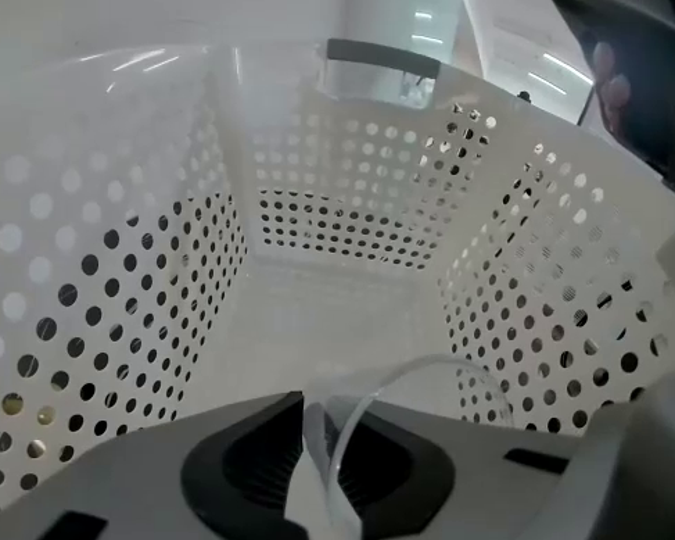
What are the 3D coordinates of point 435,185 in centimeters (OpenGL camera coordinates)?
(8.8, 7.6, -17.7)

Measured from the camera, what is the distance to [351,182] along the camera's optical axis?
0.590ft

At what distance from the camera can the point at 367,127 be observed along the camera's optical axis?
0.149 m

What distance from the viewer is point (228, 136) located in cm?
14.2

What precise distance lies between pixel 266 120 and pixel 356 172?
3.33 inches

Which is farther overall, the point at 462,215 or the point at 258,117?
the point at 462,215

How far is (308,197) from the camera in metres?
0.190

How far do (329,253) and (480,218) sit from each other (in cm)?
15.6

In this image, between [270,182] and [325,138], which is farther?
[270,182]

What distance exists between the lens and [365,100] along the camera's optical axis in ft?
0.442

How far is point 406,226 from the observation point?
208mm

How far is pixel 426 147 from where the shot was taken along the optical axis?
6.16 inches

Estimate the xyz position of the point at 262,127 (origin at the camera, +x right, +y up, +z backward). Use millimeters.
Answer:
(-56, 115, -145)

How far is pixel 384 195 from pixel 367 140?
0.163 feet

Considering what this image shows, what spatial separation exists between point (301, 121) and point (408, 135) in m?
0.083

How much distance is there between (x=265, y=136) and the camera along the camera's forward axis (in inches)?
5.93

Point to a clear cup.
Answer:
[423, 361]

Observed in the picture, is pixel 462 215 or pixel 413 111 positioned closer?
pixel 413 111
